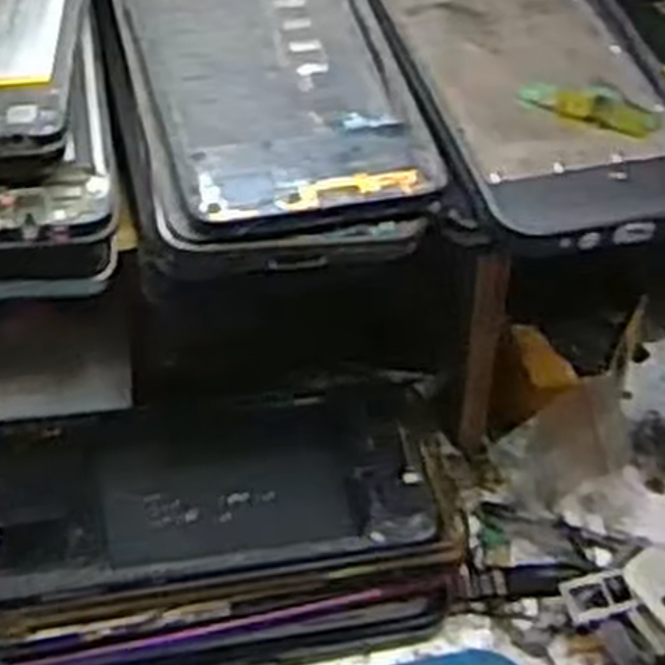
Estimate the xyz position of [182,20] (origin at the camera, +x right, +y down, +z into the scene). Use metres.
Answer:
(-0.046, -0.095, 0.376)

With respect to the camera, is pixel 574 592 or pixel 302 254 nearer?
pixel 302 254

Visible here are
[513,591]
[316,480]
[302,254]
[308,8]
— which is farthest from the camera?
[513,591]

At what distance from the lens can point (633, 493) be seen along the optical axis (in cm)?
50.4

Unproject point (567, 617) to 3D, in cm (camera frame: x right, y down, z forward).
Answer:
(8.5, 10.4, 46.1)

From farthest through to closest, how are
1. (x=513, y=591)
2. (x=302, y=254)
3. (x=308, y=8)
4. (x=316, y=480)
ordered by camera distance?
(x=513, y=591) > (x=316, y=480) > (x=308, y=8) > (x=302, y=254)

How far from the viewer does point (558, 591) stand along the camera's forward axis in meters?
0.466

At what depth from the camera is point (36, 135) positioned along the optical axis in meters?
0.321

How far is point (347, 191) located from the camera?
33.6 centimetres

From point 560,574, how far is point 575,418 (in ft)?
0.206

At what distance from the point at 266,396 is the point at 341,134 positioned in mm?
128

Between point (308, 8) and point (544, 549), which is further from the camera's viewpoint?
point (544, 549)

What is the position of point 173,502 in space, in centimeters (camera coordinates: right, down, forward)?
(-5.4, 5.7, 41.8)

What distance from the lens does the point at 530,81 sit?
39.1 cm

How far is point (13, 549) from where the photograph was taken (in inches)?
15.62

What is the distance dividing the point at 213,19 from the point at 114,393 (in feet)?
0.486

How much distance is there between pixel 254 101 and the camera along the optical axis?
14.20 inches

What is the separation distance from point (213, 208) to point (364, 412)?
13.9 cm

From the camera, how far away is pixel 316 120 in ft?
1.175

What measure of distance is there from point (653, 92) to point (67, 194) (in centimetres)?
18.8

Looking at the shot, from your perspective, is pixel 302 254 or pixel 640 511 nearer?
pixel 302 254

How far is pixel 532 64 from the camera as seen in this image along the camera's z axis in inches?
15.72

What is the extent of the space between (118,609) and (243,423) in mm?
81
